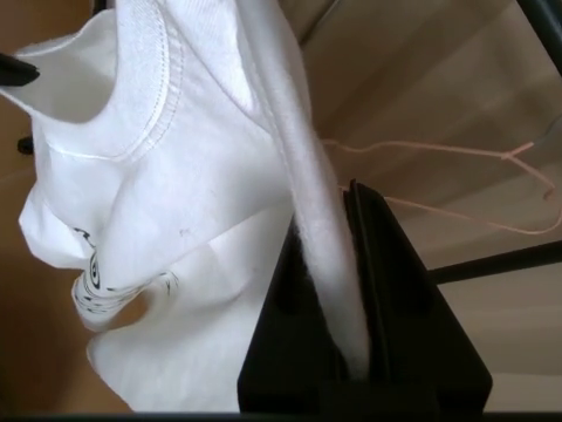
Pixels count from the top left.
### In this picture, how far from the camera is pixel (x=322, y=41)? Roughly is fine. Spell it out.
sixty-eight centimetres

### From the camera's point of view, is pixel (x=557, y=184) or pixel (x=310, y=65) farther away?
pixel (x=310, y=65)

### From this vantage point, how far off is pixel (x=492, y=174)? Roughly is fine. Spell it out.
fifty-five centimetres

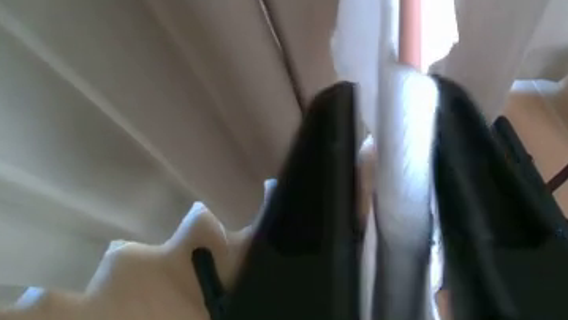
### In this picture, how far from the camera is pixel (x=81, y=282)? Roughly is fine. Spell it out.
one hundred twenty-one centimetres

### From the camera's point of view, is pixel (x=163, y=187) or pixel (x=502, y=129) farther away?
pixel (x=502, y=129)

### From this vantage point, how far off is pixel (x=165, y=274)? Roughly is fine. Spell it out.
one hundred twenty-five centimetres

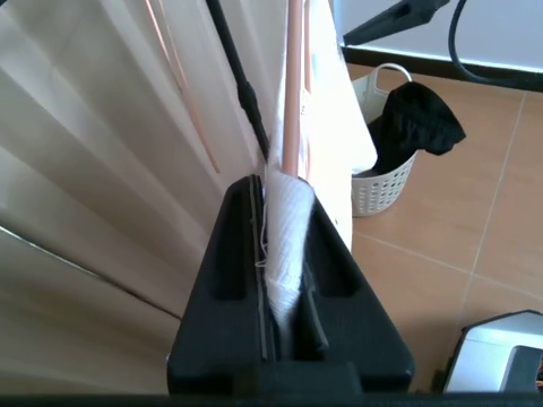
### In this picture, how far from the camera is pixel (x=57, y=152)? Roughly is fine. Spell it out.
sixty-three centimetres

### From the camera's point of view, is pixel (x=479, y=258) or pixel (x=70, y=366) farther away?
pixel (x=479, y=258)

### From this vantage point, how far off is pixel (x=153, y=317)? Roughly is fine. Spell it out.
one hundred three centimetres

